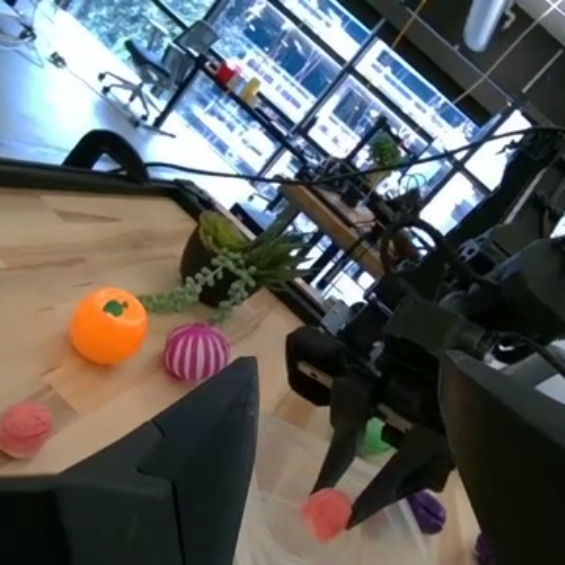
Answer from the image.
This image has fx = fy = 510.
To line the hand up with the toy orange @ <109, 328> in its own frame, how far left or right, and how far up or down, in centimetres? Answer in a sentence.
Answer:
Aligning the claw with the toy orange @ <109, 328> in the tool frame takes 14.2 cm left and 9.0 cm down.
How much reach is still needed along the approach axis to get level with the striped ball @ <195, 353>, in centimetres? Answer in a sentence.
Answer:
The approach-axis offset between the TCP and the striped ball @ <195, 353> is 27.0 cm.
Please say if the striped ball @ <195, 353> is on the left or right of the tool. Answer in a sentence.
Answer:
With the gripper as reference, the striped ball @ <195, 353> sits to the left.
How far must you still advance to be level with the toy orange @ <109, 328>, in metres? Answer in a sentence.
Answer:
Measured along the approach axis, the fingertips are short of the toy orange @ <109, 328> by 0.221 m.
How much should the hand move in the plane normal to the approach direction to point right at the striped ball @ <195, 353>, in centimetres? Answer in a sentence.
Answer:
The in-plane displacement from the gripper axis to the striped ball @ <195, 353> amounts to 9.5 cm left and 13.4 cm down.
